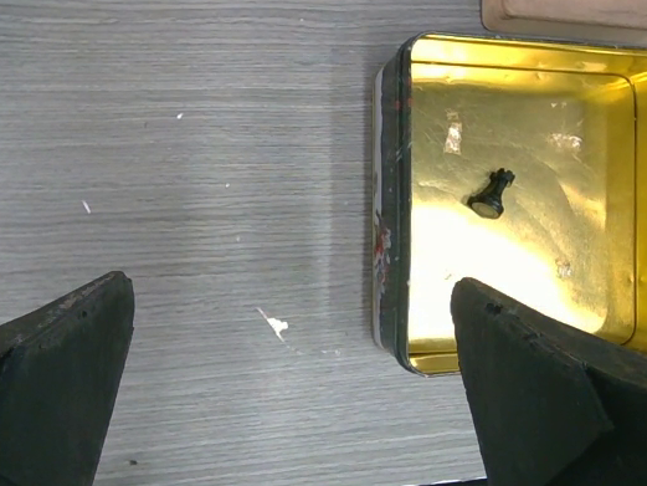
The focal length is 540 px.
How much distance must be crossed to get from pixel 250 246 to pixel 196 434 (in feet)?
0.35

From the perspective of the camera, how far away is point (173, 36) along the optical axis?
0.937ft

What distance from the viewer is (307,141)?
0.30m

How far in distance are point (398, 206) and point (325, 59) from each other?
10.1 centimetres

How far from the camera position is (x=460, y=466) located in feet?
1.07

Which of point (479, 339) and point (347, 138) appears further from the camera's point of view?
point (347, 138)

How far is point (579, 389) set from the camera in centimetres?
8.4

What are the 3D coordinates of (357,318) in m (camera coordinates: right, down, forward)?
(0.019, 0.043, 0.311)

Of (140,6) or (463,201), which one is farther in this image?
(463,201)

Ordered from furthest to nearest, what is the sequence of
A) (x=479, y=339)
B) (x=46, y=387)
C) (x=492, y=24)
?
(x=492, y=24), (x=479, y=339), (x=46, y=387)

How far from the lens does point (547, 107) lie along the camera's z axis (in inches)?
12.93

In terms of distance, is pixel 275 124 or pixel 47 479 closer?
pixel 47 479

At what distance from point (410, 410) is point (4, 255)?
0.24 meters

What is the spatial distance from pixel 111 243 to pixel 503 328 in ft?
0.75

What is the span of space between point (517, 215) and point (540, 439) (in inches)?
9.75

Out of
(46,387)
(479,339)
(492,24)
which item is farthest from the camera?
(492,24)

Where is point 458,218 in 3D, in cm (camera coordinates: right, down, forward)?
(7.9, -1.5, 31.9)

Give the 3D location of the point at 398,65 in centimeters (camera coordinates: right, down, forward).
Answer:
(3.7, -8.8, 26.5)

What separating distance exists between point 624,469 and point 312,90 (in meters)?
0.26

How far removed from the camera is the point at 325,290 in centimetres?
30.7

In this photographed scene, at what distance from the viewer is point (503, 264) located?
32.5 cm

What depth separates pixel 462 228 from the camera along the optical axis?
1.048 feet

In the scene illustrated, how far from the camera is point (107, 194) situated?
0.923ft
